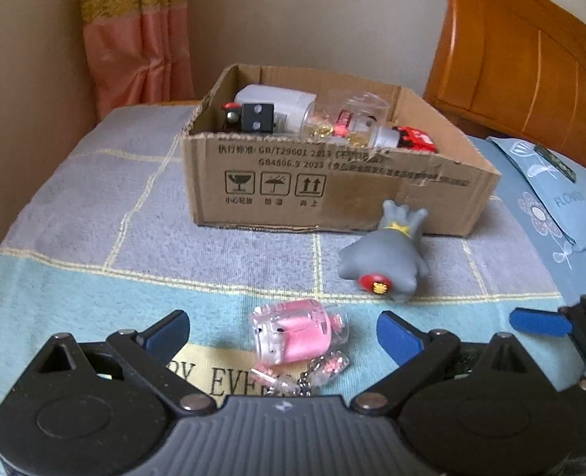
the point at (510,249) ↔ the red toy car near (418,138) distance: 6 inches.
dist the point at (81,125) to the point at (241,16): 21 inches.
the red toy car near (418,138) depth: 12 inches.
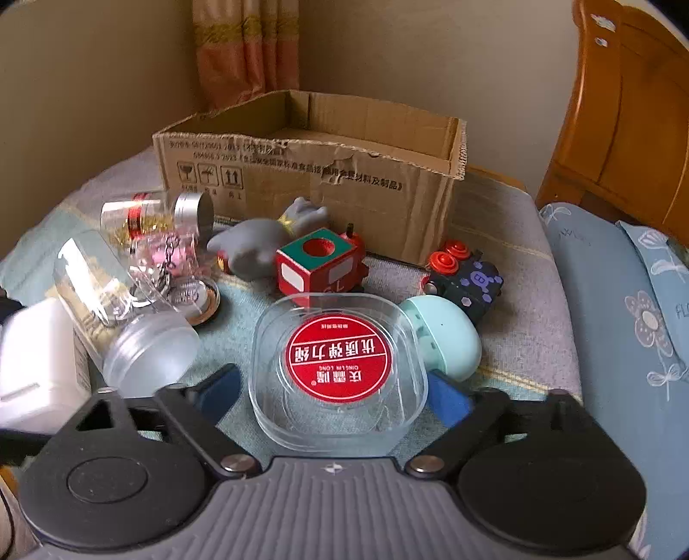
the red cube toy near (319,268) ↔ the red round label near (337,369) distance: 2 inches.
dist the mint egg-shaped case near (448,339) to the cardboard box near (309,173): 5 inches.
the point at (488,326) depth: 8 inches.
